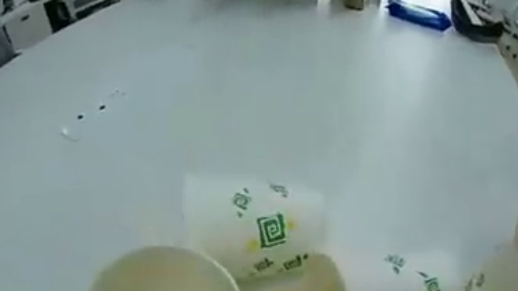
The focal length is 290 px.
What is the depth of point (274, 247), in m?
0.15
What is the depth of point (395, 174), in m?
0.24
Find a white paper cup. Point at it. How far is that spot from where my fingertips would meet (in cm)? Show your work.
Where the fingertips would meet: at (231, 280), depth: about 12.4 cm
White paper cup: at (259, 227), depth: about 15.2 cm
Ahead = object depth - fingertip depth = 15.2 - 12.4 = 2.8 cm
Right of the fingertips: about 1.4 cm
Down from the fingertips: about -1.9 cm
Distance = sqrt(ahead^2 + right^2 + down^2) = sqrt(2.8^2 + 1.4^2 + (-1.9)^2) = 3.7 cm
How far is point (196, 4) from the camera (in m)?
0.66
